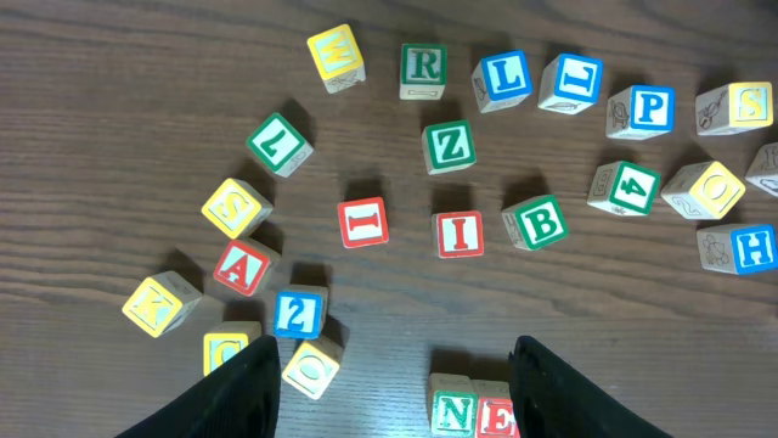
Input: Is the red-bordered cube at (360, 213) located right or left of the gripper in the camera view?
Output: left
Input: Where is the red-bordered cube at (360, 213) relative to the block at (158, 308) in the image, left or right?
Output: right
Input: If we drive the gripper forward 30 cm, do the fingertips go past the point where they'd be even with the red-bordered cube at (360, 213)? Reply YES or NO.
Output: YES
